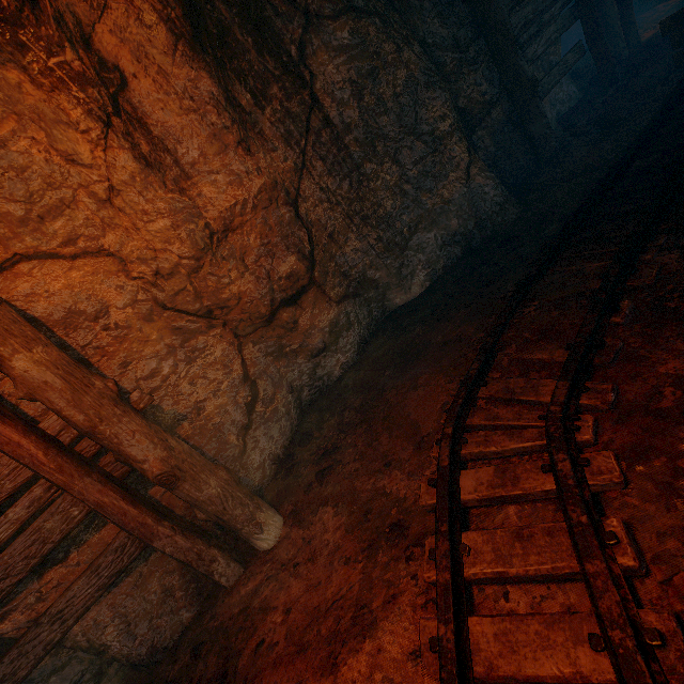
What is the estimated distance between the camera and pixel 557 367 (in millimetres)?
2533

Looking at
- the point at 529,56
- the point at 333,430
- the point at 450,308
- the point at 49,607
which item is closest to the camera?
the point at 49,607

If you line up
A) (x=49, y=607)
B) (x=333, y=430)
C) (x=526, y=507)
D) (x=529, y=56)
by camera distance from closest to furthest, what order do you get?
(x=526, y=507) < (x=49, y=607) < (x=333, y=430) < (x=529, y=56)

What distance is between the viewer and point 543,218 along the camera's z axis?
4340mm

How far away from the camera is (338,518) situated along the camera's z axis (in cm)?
293

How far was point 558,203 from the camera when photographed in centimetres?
436

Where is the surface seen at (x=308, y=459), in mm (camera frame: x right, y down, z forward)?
(-375, 1303, 3807)

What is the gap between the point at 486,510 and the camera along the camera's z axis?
2223 mm

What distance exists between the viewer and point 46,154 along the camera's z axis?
268 centimetres

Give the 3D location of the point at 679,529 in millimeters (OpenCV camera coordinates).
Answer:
(1541, 857, 1563)

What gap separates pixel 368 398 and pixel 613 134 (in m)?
5.09

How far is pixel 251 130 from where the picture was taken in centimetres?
357

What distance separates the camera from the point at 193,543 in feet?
9.39

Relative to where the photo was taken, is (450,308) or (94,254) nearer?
(94,254)

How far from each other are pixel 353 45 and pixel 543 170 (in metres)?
3.35

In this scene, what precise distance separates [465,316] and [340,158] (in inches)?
98.6

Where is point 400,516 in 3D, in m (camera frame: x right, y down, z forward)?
(0.44, 1.31, 2.56)

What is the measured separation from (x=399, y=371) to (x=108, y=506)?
2.90 meters

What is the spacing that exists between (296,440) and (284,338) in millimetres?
1259

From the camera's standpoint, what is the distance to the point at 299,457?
3.89 m

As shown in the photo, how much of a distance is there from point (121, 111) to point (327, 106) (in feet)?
7.37

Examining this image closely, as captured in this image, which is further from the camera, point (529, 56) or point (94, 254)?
point (529, 56)
